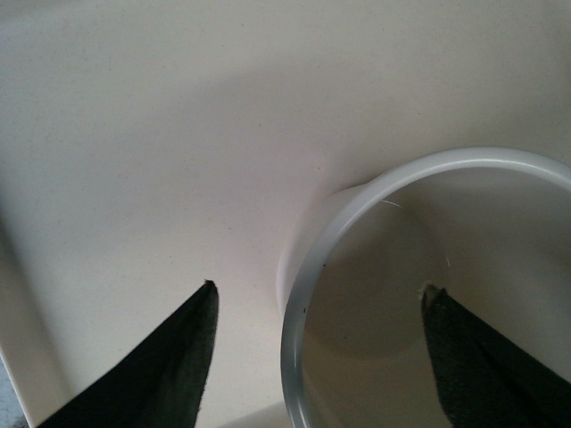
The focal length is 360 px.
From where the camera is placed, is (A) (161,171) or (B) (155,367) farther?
(A) (161,171)

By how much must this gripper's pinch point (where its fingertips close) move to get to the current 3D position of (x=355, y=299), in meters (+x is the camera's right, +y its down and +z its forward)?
(0.023, 0.014, 0.057)

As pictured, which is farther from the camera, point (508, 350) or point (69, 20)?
point (69, 20)

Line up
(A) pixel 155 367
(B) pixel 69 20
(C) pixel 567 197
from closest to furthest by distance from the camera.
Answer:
(A) pixel 155 367
(C) pixel 567 197
(B) pixel 69 20

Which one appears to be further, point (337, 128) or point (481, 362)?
point (337, 128)

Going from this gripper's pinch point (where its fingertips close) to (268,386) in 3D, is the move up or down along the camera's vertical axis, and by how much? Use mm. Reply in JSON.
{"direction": "down", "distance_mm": 52}

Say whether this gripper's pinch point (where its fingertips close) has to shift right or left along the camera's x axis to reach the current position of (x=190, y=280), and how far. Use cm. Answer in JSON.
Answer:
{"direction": "left", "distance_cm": 5.0}

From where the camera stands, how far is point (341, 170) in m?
0.160

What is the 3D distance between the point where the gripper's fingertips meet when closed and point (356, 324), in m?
0.066

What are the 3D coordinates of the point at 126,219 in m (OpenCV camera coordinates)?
(-0.069, 0.000, 0.154)

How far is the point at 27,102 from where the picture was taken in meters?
0.152

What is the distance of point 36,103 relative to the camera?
152 millimetres

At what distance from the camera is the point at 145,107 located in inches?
6.09

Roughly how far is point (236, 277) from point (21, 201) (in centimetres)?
9.8

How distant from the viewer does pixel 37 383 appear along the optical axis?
0.489 feet

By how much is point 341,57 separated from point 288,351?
0.134 meters

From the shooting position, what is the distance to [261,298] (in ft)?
0.514

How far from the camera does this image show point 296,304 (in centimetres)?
7.9

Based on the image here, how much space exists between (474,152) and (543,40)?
0.138 m

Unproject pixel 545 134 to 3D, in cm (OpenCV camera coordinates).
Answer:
(12.4, -4.0, 16.7)

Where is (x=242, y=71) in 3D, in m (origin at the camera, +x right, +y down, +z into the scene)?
(-0.019, -0.065, 0.158)

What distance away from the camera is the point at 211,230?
15.6cm

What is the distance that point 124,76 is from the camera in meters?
0.154

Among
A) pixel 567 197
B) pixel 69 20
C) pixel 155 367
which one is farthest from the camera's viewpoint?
pixel 69 20

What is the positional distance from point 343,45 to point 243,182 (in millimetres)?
77

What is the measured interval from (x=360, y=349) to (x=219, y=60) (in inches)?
5.64

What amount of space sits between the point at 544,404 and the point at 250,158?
128 millimetres
